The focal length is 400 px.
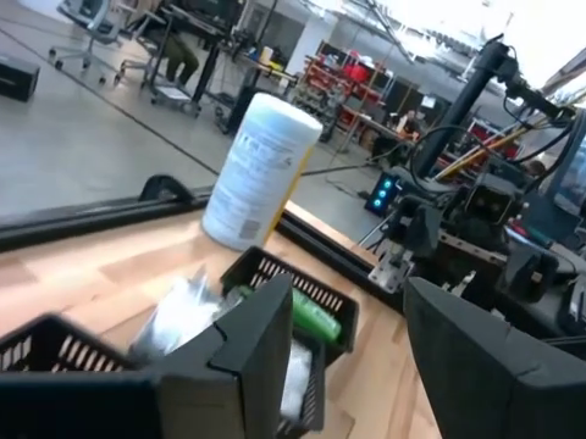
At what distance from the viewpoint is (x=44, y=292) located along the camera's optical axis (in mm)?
369

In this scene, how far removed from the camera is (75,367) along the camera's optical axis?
281 millimetres

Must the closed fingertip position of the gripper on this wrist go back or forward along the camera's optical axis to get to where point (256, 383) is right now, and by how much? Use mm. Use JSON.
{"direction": "back", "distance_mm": 39}

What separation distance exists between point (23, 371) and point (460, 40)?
529.7cm

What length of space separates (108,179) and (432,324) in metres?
2.90

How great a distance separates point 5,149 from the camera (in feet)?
7.97

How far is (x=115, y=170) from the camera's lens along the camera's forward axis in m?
2.85

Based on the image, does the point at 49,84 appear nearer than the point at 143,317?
No

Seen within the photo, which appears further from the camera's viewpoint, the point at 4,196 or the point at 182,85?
the point at 182,85

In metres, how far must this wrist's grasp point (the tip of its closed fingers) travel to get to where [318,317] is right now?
0.34

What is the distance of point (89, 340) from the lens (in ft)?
0.91

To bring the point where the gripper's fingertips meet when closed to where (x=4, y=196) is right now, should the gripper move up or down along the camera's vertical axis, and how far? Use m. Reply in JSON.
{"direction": "up", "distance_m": 0.133}

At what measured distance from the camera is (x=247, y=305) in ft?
0.28

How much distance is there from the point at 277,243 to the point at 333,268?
0.11m

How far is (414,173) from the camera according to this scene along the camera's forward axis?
1.16m

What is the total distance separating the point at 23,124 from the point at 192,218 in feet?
9.38

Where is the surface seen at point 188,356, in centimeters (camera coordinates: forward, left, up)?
(6.4, 1.7, -2.2)

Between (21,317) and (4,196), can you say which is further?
(4,196)

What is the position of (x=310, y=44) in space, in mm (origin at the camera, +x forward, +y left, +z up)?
(4971, -229, 2204)

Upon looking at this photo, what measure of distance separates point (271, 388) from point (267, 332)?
0.01 m

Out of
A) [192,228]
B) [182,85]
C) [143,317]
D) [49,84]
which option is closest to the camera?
[143,317]

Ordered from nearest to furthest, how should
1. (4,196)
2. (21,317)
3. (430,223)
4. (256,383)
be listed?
(256,383) → (21,317) → (430,223) → (4,196)

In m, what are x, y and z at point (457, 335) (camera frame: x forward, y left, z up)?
(0.073, -0.031, -0.022)

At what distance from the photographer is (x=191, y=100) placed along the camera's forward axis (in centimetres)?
491.0

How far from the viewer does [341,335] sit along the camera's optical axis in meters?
0.44

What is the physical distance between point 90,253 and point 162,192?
0.684 ft

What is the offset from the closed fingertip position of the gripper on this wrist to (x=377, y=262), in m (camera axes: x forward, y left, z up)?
(0.694, -0.159, -0.069)
